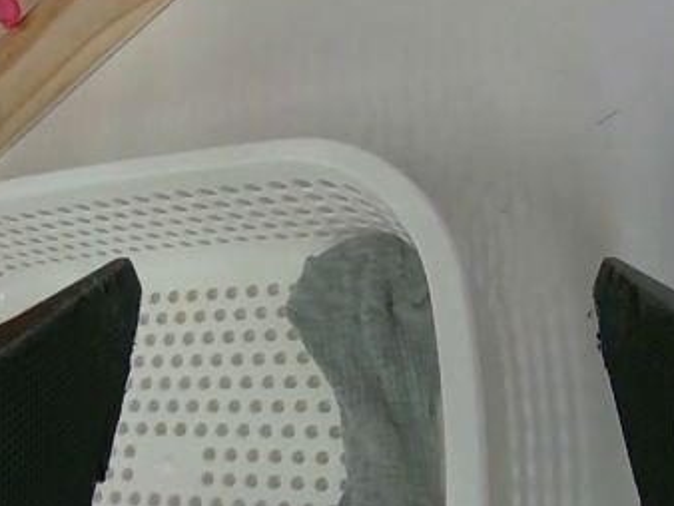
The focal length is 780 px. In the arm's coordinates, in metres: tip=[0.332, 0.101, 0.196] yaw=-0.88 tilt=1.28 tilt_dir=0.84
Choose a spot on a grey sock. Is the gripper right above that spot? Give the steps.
Grey sock: pixel (361, 315)
Where the gripper would land: (571, 376)
Gap right in the image ≈ -0.077 m
Gap up in the image ≈ 0.026 m
Image right, in the arm's axes = (cos(yaw), sin(yaw)) = (cos(-0.88), sin(-0.88)) = (0.637, -0.771)
Image up, in the arm's axes = (-sin(yaw), cos(yaw)) = (0.771, 0.637)
Move = gap right × image right + gap up × image up = -0.077 × (0.637, -0.771) + 0.026 × (0.771, 0.637) = (-0.029, 0.076) m
Target = tip + move = (0.332, 0.101) + (-0.029, 0.076) = (0.303, 0.177) m
Length of the move = √((-0.029)² + 0.076²) = 0.081 m
Lined up (within 0.02 m)? 0.081 ≥ 0.02, so no
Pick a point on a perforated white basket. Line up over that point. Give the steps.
Perforated white basket: pixel (214, 505)
Where the gripper would land: (571, 376)
Gap right in the image ≈ -0.164 m
Gap up in the image ≈ -0.048 m
Image right, in the arm's axes = (cos(yaw), sin(yaw)) = (cos(-0.88), sin(-0.88)) = (0.637, -0.771)
Image up, in the arm's axes = (-sin(yaw), cos(yaw)) = (0.771, 0.637)
Move = gap right × image right + gap up × image up = -0.164 × (0.637, -0.771) + (-0.048) × (0.771, 0.637) = (-0.141, 0.096) m
Target = tip + move = (0.332, 0.101) + (-0.141, 0.096) = (0.191, 0.197) m
Length of the move = √((-0.141)² + 0.096²) = 0.171 m
Lined up before moving (within 0.02 m)? 0.171 ≥ 0.02, so no
